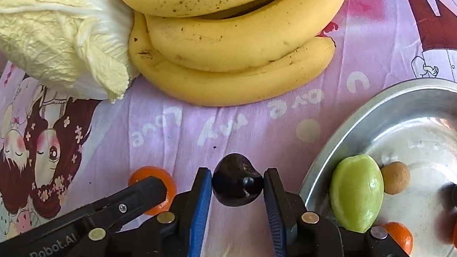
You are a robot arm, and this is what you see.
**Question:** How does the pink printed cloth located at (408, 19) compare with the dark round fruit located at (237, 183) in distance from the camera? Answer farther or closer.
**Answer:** Farther.

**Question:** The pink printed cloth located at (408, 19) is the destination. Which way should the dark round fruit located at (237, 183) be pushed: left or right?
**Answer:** Right.

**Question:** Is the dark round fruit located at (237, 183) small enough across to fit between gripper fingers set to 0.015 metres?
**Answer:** Nope.

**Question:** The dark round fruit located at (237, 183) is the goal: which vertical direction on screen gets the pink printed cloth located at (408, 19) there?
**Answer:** Down.

